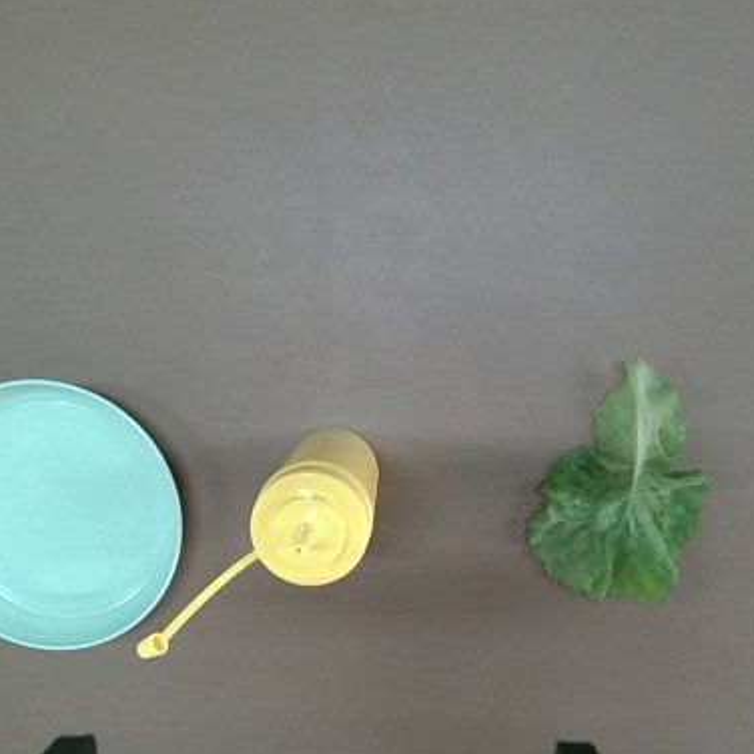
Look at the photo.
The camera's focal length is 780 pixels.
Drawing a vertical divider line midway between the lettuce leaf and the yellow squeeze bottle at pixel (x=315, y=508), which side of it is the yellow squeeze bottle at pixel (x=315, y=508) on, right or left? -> left
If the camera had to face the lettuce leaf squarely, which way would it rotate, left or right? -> right
